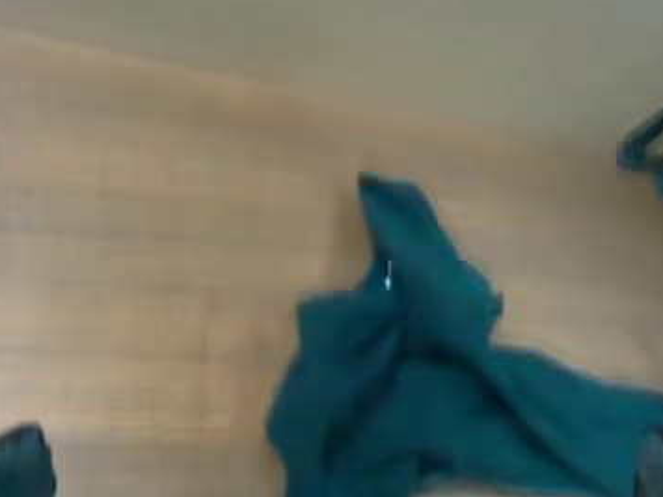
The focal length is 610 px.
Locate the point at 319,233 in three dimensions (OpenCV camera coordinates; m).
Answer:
(-0.009, -0.012, 0.473)

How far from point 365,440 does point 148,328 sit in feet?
0.477

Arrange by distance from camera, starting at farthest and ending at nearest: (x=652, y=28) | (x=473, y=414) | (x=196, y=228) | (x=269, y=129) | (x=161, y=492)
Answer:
1. (x=652, y=28)
2. (x=269, y=129)
3. (x=196, y=228)
4. (x=473, y=414)
5. (x=161, y=492)

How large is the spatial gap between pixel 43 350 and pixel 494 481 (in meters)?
0.271

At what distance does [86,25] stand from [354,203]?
0.960 ft

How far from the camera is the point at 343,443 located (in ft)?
1.123

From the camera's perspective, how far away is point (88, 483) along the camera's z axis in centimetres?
29.8

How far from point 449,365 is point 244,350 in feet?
0.430

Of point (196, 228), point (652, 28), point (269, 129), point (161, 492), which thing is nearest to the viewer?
point (161, 492)

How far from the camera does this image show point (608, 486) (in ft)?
1.242

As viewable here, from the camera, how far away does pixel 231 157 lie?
50.1cm

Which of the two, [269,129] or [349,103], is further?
[349,103]

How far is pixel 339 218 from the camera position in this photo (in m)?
0.493

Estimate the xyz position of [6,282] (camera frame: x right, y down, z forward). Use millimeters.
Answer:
(-190, 19, 358)

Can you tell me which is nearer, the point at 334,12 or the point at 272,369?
the point at 272,369

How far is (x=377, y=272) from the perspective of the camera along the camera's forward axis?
44.7 cm

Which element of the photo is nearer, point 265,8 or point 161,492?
point 161,492

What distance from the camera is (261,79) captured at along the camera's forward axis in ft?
1.965

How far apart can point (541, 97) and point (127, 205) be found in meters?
0.473

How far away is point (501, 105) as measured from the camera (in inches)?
26.52

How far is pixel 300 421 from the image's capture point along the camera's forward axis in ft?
1.116

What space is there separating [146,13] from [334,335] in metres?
0.353

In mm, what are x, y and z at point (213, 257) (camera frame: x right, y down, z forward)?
(-82, 6, 422)
